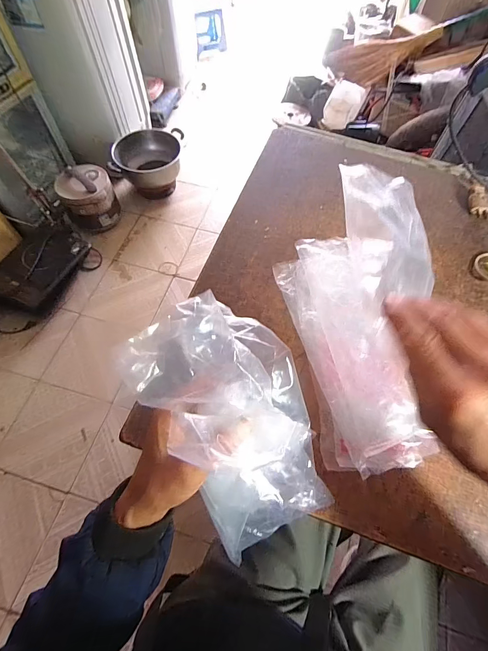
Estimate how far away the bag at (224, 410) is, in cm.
28.5
